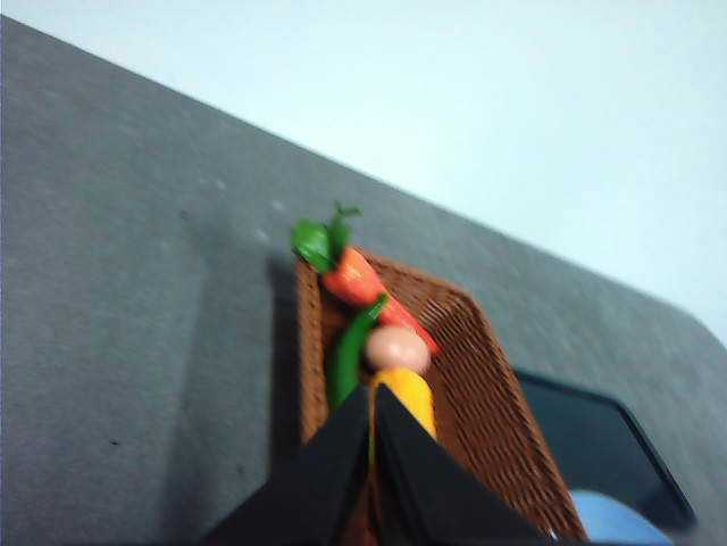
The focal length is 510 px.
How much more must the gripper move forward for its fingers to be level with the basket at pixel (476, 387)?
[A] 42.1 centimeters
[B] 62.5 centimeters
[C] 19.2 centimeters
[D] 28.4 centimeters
[D]

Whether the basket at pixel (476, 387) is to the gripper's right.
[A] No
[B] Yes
[B]

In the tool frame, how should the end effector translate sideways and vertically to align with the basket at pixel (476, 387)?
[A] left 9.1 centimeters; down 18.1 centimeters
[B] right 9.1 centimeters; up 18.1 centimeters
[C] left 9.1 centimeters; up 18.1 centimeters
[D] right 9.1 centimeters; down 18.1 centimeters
[D]

